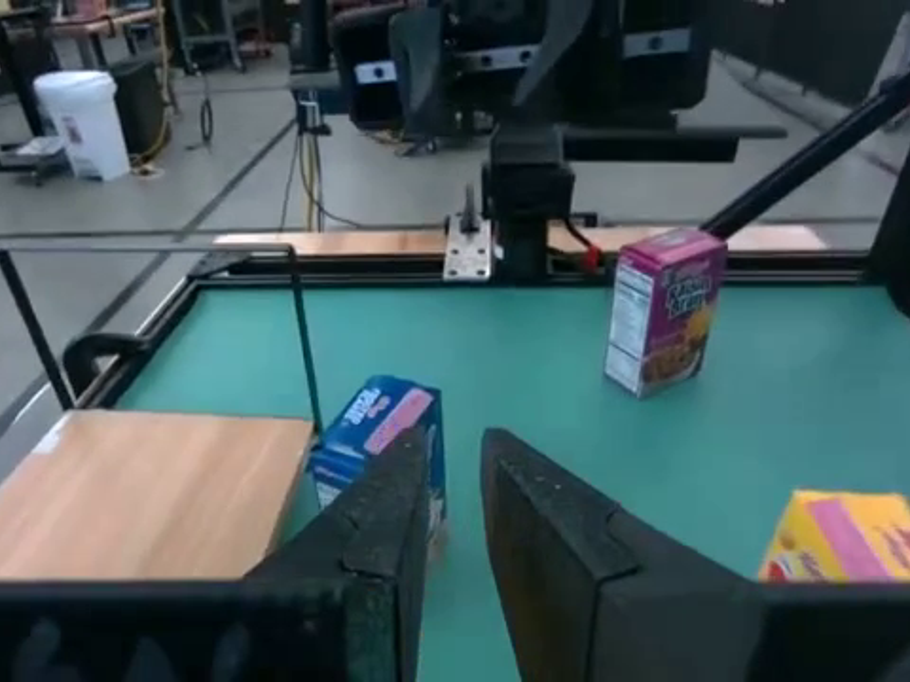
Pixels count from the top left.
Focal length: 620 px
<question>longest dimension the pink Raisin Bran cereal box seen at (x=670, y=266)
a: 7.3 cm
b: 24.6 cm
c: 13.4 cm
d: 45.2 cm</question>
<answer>c</answer>
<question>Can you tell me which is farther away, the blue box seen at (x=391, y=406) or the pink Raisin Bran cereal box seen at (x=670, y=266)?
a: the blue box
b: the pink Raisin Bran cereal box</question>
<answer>b</answer>
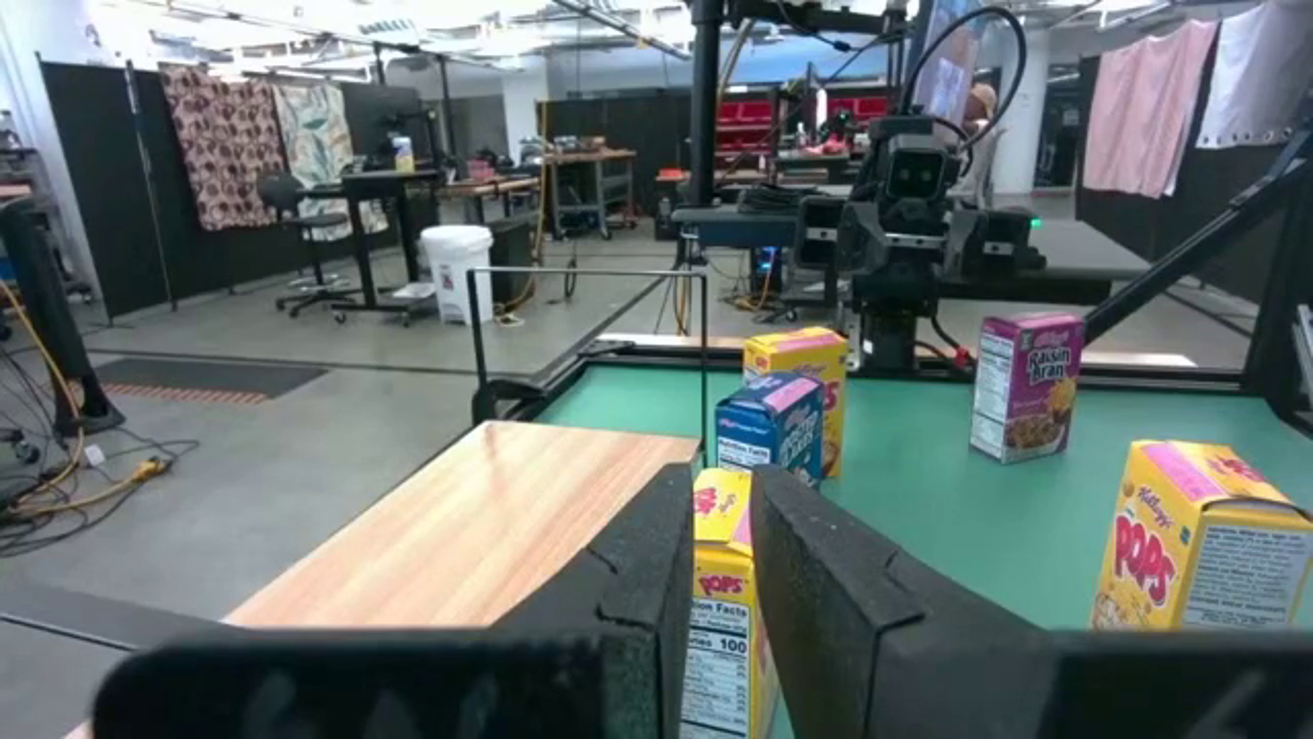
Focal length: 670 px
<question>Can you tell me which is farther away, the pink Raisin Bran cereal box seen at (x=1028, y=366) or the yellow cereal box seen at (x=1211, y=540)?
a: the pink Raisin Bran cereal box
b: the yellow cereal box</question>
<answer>a</answer>
